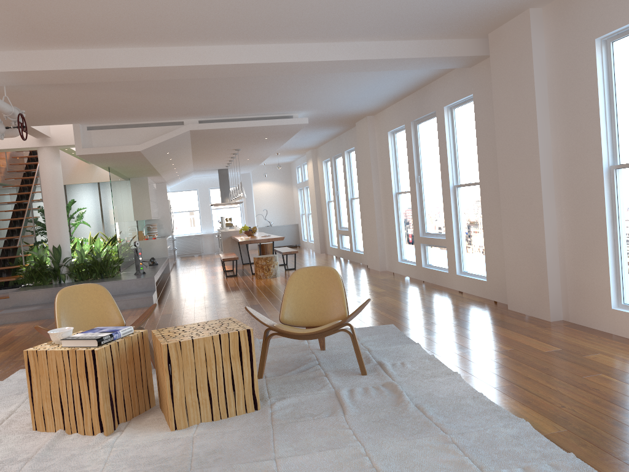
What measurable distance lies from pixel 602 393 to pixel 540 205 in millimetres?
2137

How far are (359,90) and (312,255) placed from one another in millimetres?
7076

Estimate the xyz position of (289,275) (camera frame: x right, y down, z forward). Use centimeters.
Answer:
(-48, 73, 1024)

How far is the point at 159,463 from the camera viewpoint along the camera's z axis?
9.09ft

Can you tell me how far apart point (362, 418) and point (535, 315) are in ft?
9.08

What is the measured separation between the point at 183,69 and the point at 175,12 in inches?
39.6

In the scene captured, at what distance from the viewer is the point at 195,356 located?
10.6ft

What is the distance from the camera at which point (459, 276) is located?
6.88m

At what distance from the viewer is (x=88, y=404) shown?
3205mm

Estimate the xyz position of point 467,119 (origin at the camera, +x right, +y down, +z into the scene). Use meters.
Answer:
(1.83, -1.40, 6.54)

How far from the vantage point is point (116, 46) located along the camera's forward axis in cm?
482

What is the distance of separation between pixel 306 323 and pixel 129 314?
154 inches

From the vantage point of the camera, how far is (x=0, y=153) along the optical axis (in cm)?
1102

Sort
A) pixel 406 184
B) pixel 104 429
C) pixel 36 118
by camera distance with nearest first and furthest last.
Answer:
pixel 104 429
pixel 36 118
pixel 406 184

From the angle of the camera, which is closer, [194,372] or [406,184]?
[194,372]

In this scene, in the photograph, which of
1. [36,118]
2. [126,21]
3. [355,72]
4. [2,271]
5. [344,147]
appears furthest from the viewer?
[344,147]

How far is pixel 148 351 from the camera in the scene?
11.8 feet

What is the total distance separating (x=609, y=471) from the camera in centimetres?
231

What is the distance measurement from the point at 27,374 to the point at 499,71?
4.78 m

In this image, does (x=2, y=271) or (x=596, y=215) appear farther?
(x=2, y=271)

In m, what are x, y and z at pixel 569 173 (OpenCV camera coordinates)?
(2.19, -0.54, 4.69)

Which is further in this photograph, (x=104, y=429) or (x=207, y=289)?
(x=207, y=289)

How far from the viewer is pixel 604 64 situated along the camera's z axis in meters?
4.25
